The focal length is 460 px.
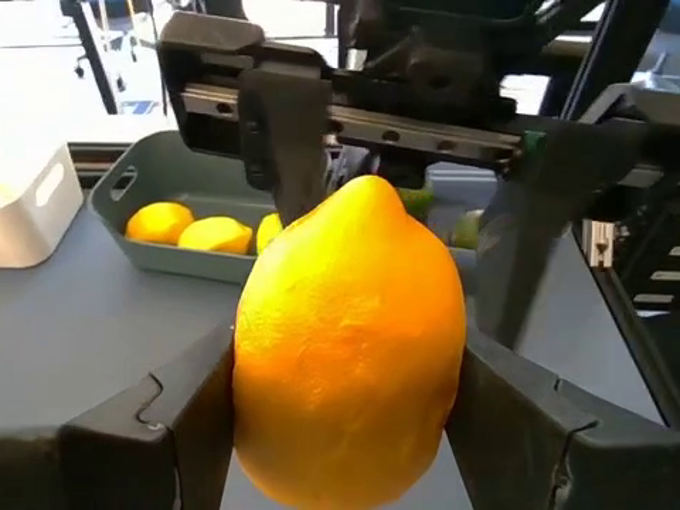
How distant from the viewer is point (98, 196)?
396 millimetres

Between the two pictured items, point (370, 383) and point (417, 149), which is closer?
point (370, 383)

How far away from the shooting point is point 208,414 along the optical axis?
0.069 meters

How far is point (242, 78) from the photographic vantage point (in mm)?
129

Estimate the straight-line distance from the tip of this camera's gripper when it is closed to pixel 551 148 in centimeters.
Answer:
8.0

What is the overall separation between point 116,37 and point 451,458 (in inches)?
96.13

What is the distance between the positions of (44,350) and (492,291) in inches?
14.86

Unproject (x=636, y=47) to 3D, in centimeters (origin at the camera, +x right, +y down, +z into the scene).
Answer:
(25.2, -17.7, 41.4)

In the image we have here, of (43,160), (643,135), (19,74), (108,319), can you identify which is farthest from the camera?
(19,74)

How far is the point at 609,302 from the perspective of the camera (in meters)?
0.418

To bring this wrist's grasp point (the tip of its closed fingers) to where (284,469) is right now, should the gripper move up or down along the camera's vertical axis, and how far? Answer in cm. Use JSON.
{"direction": "down", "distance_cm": 2.0}

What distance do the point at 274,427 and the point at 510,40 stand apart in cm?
12.9

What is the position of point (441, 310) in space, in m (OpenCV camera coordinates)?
(0.018, 0.010, 0.086)

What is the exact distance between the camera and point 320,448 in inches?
3.26

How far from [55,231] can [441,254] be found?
1.565 feet

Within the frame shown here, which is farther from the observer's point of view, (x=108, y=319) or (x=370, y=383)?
(x=108, y=319)

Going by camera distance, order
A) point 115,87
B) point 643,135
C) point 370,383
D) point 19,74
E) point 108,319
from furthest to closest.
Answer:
1. point 19,74
2. point 115,87
3. point 108,319
4. point 643,135
5. point 370,383

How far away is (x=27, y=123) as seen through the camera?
1.552ft

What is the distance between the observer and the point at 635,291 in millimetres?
604

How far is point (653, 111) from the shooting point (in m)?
0.137

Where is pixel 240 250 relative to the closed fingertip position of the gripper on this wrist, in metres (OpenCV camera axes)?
(-0.091, -0.025, 0.297)

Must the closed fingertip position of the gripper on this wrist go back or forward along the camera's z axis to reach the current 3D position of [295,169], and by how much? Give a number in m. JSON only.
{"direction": "forward", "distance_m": 0.025}

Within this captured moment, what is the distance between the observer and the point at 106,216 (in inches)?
15.65

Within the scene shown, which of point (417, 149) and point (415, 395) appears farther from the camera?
point (417, 149)

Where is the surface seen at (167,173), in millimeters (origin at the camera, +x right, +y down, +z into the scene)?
(-184, -87, 477)

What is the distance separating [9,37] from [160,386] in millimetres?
3797
